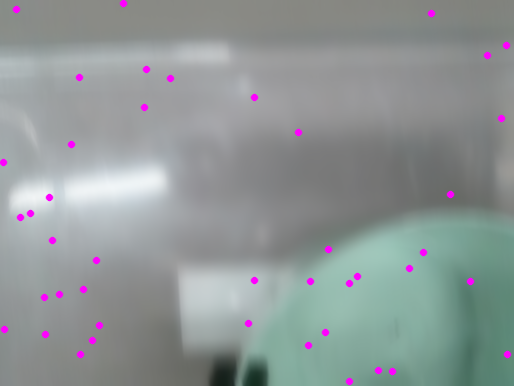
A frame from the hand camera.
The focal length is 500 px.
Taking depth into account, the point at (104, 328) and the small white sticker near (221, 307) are 5.1 centimetres apart.
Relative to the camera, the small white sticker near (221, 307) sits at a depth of 21.5 centimetres.
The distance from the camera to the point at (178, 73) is 21.3 centimetres.
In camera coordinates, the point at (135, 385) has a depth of 21.7 centimetres.
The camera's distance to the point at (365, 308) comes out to 19.1 centimetres.
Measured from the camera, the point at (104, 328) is 21.6 centimetres away.
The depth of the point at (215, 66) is 21.3 centimetres.
